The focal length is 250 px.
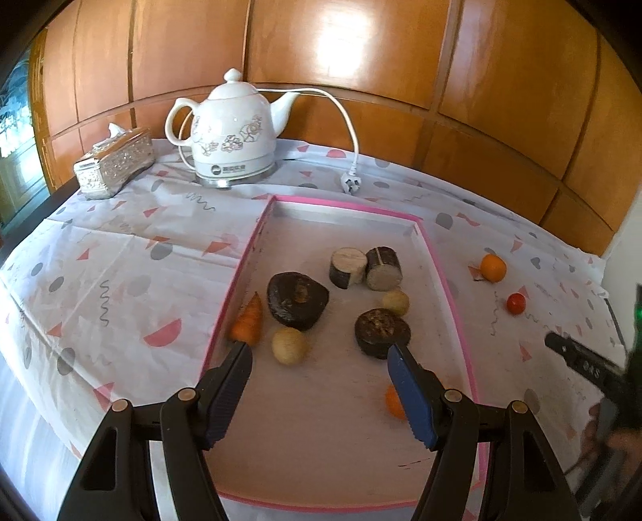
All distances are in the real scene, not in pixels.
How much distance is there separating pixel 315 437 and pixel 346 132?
0.492m

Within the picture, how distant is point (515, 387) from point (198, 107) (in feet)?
1.839

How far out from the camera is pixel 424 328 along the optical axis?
20.6cm

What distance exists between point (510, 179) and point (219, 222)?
58.1cm

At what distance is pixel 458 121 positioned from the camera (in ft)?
1.158

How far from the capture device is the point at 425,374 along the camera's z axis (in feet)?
0.274

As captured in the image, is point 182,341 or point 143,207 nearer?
point 182,341

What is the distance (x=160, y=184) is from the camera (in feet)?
1.120

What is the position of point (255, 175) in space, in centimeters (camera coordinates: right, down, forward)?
(-10.3, -16.9, 36.9)

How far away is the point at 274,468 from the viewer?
118mm

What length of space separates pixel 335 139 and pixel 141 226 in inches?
15.23

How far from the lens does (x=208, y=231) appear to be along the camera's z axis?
0.270 meters

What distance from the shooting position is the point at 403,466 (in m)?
0.123

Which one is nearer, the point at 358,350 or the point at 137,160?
the point at 358,350

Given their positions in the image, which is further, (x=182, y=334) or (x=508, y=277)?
(x=508, y=277)

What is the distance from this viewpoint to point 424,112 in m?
0.362

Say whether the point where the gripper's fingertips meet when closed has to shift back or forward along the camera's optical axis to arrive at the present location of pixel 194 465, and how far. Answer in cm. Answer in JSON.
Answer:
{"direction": "back", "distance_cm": 8.8}

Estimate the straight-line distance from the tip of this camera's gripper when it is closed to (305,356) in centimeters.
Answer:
5.3

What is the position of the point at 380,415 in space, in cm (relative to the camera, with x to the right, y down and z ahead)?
(4.4, 9.6, 15.0)

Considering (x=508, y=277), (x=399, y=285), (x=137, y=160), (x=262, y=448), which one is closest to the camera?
(x=262, y=448)

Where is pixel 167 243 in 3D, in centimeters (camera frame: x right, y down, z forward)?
(-17.9, -4.2, 25.0)

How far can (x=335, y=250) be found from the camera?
266mm

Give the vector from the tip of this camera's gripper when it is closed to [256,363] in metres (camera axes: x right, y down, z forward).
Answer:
(-0.045, 0.027, 0.037)

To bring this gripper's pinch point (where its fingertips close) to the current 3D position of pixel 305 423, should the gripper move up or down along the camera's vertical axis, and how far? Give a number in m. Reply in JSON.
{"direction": "down", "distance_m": 0.061}

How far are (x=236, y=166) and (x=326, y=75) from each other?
0.253m

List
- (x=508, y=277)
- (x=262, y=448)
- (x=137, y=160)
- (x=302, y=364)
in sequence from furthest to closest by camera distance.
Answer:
(x=137, y=160) → (x=508, y=277) → (x=302, y=364) → (x=262, y=448)

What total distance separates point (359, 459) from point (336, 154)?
461 mm
